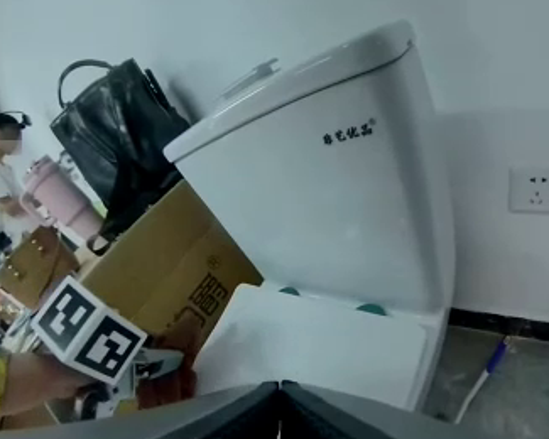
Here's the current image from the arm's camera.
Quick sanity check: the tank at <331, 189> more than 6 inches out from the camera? yes
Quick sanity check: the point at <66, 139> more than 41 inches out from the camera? no
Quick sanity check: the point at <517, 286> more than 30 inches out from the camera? no
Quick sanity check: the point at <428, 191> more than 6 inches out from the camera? yes
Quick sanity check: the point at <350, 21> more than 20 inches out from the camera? no
